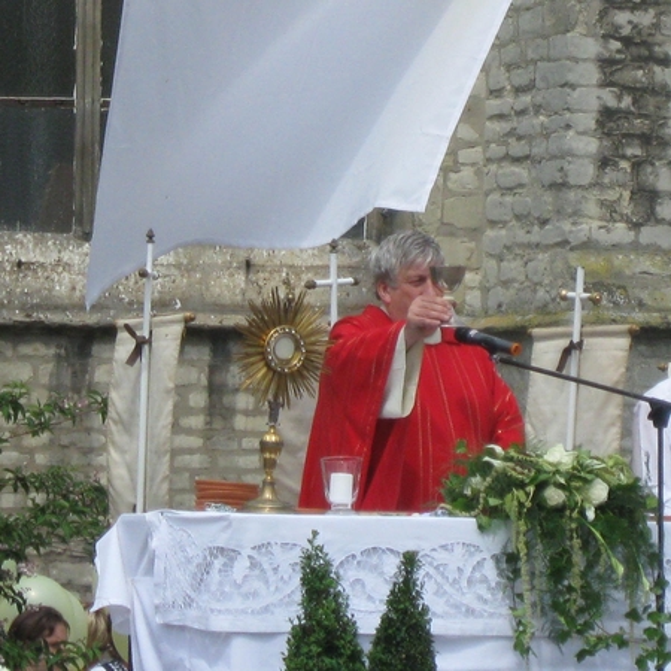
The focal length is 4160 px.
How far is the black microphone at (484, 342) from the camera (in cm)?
1048.4
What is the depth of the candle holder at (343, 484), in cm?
1118.7
